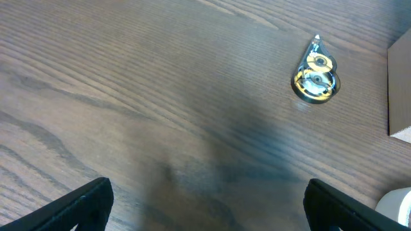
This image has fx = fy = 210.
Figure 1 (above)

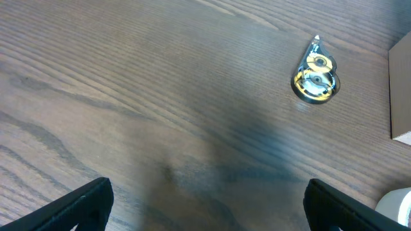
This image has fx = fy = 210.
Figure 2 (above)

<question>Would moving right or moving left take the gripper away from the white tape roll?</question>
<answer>Left.</answer>
